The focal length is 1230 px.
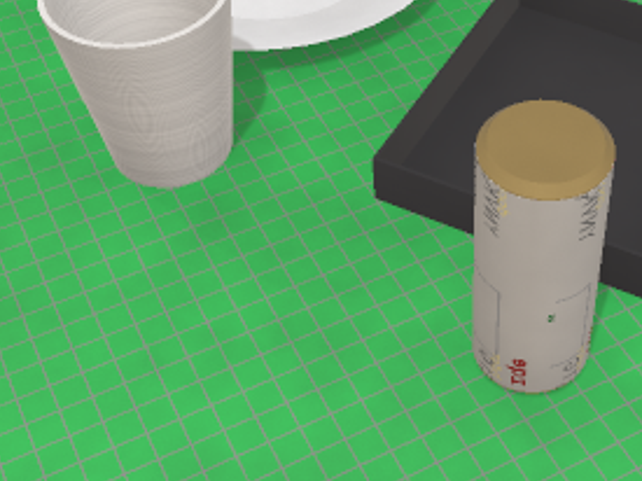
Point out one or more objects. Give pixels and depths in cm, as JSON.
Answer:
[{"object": "tray", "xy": [594, 68], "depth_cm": 67.1}, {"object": "cup", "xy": [152, 82], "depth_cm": 57.4}]

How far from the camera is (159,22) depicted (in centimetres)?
64.2

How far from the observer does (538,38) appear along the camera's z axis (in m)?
0.691

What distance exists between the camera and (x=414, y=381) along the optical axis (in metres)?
0.550

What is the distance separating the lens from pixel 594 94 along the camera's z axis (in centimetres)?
65.7

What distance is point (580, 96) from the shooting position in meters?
0.657

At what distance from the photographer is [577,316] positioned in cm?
50.1
